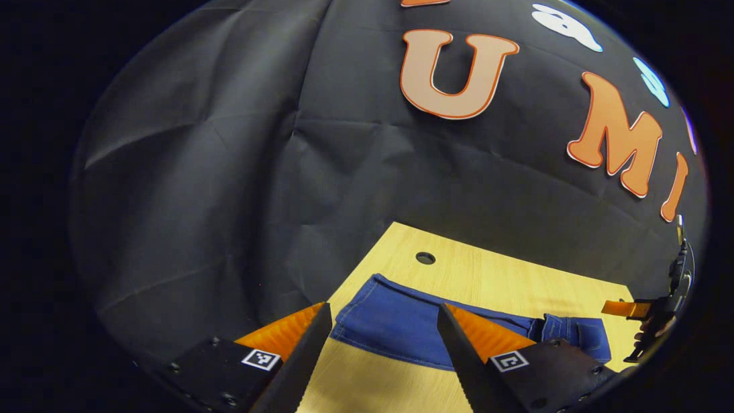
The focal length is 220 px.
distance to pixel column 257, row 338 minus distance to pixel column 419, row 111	-0.436m
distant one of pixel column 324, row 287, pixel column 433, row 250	pixel column 324, row 287
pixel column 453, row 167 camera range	0.566m
